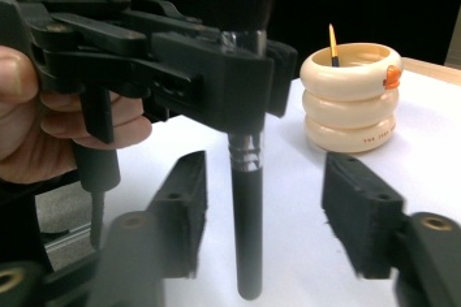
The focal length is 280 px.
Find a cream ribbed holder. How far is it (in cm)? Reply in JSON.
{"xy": [350, 90], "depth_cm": 26.7}
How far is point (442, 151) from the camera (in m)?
0.291
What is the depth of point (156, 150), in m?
0.412
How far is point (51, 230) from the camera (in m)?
1.483
